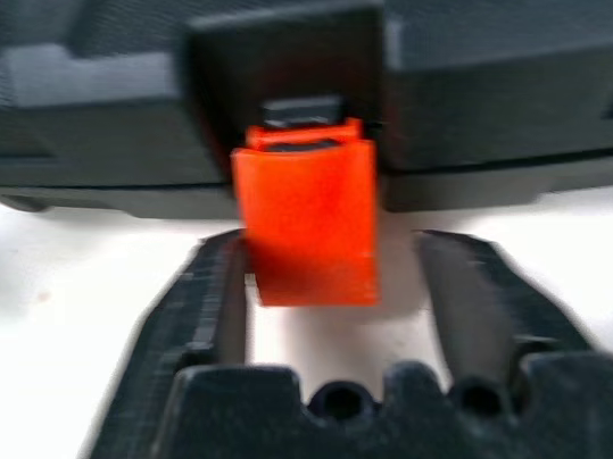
From the camera, how far is point [541, 64]? A rough figure will do. Answer: 7cm.
How far does point [281, 405] lie from the point of view of this shot? A rough figure will do. Answer: 6cm.
Point [79, 184] is how far from point [206, 152]? A rough figure will do. Answer: 4cm.
What is the distance between the camera and point [206, 152]? A rough figure will do. Answer: 9cm.
